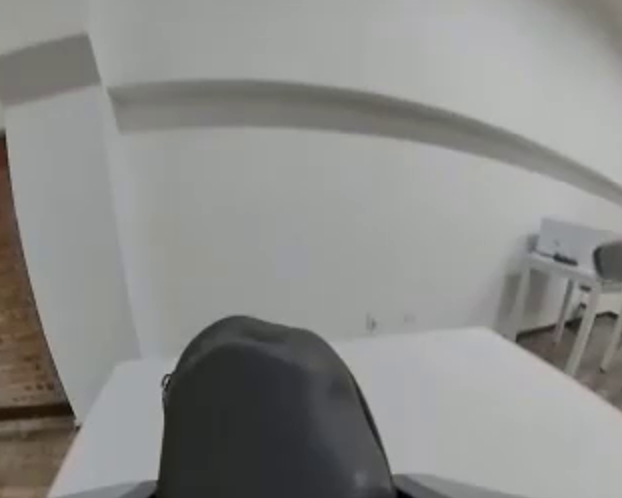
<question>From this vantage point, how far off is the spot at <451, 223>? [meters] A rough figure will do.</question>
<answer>1.7m</answer>
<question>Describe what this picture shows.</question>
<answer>A dark grey rounded object fills the lower foreground in front of a white table in a white-walled room, with another white table and some items off to the right.</answer>
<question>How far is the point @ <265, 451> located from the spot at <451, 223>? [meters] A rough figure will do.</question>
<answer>1.8m</answer>
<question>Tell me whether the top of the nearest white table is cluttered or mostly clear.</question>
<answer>The visible part of the tabletop is mostly clear.</answer>
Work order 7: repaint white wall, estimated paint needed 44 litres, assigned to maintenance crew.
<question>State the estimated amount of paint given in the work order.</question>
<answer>44 litres</answer>
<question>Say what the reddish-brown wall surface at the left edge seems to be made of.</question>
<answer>It seems to be made of brick.</answer>
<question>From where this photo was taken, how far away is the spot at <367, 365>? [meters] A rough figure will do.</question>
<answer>0.5m</answer>
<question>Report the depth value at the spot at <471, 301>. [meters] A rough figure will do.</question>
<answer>1.9m</answer>
